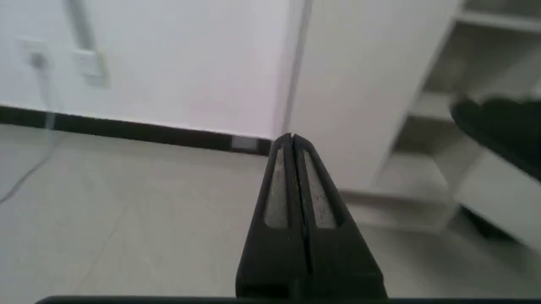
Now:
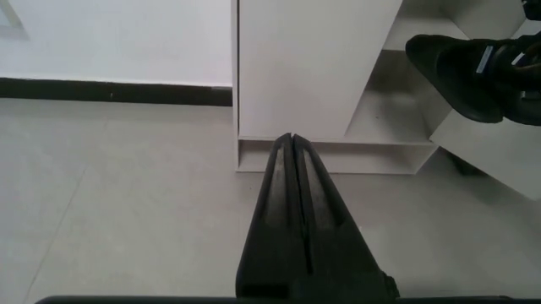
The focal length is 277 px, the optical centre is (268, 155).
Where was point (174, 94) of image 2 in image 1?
[218, 140]
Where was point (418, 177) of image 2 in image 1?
[439, 237]
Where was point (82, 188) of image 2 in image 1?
[130, 215]
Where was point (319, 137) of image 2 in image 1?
[347, 185]
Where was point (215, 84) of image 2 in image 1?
[256, 134]
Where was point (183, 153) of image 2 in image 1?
[221, 192]
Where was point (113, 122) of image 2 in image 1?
[162, 159]
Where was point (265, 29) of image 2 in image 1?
[316, 92]
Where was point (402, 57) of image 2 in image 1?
[426, 123]
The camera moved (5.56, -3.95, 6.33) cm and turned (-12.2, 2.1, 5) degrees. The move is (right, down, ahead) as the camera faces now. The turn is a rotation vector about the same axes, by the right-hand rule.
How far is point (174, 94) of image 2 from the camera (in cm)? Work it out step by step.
Same point in image 1: (218, 140)
Lens distortion: small
Corrected for the turn = (218, 140) rotated by (12.2, -2.1, -5) degrees = (202, 84)
Shift in x = 202 - 174 = 28 px
Pixels from centre = 202 - 268 = -66 px
Depth = (focal length * move right - pixels from centre * move ahead) / shift = (277 * 5.56 - (-66) * 6.33) / 28 = (1540.12 - (-417.78)) / 28 = 1957.9 / 28 = 69.9 cm
